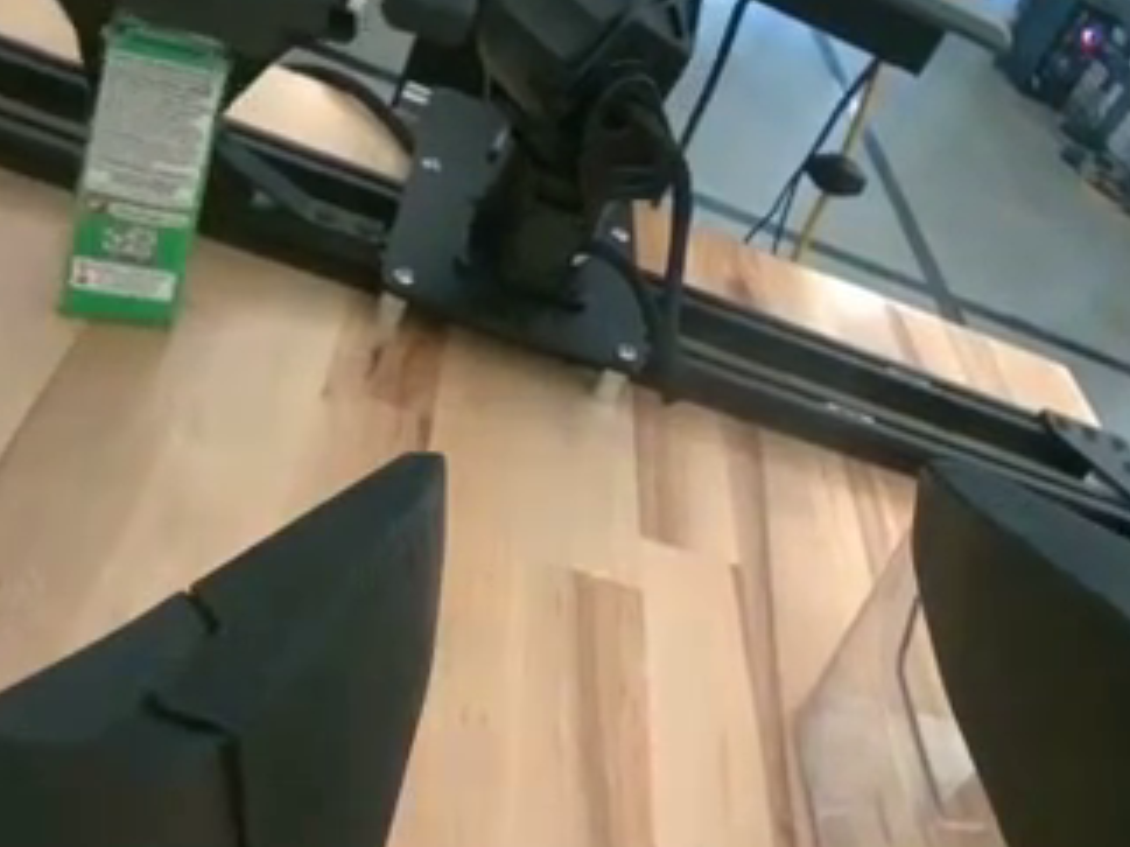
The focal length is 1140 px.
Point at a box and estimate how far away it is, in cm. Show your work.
Pixel: (159, 103)
Edge pixels: (85, 164), (206, 187)
Size in pixels = √((206 − 85)² + (187 − 164)²) = 123 px
Actual size ≈ 4.1 cm
Distance = focal length × actual size / size in pixels = 1140 × 4.1 / 123 = 38.0 cm
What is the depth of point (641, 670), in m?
0.408
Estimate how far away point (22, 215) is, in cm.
46.5
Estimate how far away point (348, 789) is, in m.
0.079
